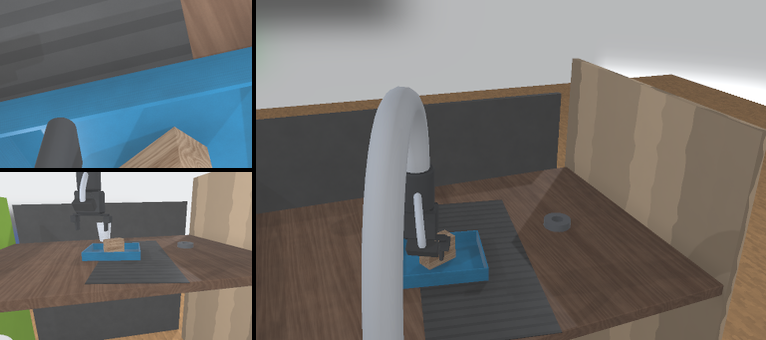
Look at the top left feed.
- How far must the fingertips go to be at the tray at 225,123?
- About 16.9 centimeters
